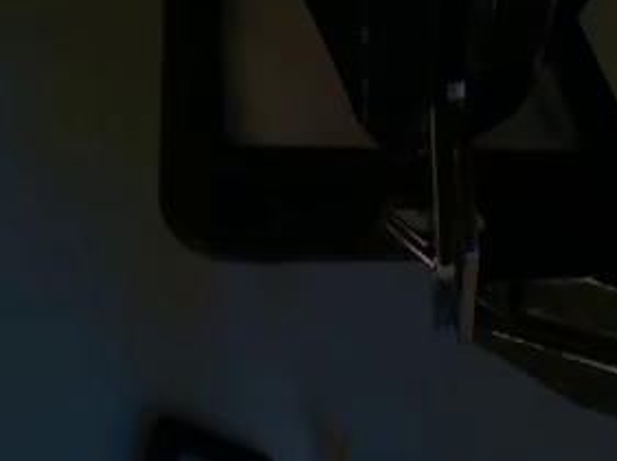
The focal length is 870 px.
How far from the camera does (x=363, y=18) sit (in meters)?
0.077

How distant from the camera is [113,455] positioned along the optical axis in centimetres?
29.4

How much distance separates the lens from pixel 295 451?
34.9 centimetres

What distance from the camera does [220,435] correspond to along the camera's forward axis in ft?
1.069

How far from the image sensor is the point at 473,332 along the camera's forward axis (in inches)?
3.81

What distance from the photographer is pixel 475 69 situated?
0.079 metres

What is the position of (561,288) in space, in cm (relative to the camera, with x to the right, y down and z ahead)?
(2.7, 0.6, 9.1)

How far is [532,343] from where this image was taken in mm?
94

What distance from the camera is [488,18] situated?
73 millimetres

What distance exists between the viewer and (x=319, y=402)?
0.364m
